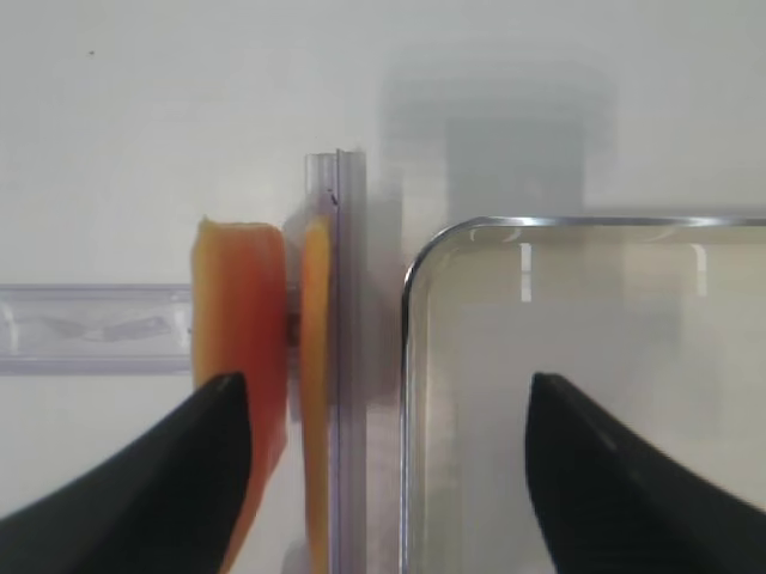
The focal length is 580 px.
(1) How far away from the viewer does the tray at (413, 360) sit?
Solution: 0.228m.
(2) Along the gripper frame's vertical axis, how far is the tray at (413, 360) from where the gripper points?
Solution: Down 0.049m.
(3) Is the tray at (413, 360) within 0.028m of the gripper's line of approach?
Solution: No.
